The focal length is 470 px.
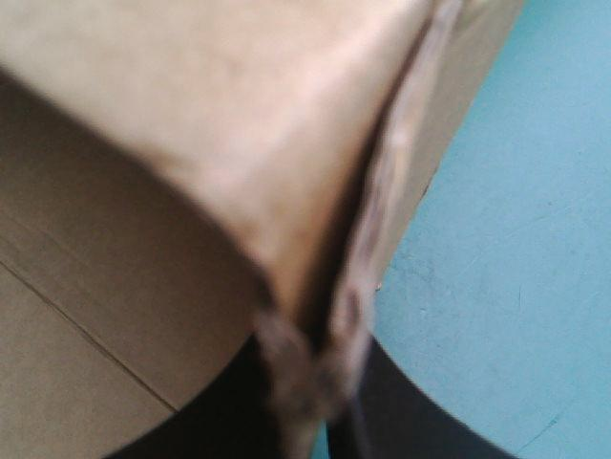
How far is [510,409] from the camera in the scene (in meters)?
0.200

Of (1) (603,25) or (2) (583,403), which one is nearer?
(2) (583,403)

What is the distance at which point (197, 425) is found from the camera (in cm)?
6.6

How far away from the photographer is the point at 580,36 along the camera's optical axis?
28.8 cm

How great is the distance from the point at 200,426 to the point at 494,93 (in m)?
0.258

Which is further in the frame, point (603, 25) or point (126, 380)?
point (603, 25)

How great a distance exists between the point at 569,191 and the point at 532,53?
0.303 feet

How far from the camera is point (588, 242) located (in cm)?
23.3

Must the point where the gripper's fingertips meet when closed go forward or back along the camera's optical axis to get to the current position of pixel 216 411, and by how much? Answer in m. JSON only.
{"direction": "back", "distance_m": 0.052}

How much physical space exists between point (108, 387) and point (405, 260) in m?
0.145

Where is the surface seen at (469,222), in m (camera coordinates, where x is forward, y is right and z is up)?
(0.238, 0.083, -0.007)

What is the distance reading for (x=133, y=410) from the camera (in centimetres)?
20.2

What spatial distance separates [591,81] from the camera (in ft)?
0.898

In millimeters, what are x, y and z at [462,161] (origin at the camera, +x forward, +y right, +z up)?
(253, 85, 25)

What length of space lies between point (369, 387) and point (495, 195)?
7.49 inches

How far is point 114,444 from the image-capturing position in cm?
19.6

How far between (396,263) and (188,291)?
0.099 m

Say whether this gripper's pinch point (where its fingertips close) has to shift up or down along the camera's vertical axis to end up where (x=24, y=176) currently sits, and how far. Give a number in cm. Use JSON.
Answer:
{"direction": "up", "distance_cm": 4.8}

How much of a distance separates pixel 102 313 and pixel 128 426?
0.050 metres

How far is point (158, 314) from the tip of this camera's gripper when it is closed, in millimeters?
115

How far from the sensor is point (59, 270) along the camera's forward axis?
22.4 centimetres

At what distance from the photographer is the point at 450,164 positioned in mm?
252

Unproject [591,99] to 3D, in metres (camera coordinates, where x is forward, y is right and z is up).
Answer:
(0.269, 0.162, 0.061)

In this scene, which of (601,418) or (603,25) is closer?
(601,418)

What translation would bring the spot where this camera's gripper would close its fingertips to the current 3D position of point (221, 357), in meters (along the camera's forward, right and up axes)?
(0.086, -0.038, -0.034)
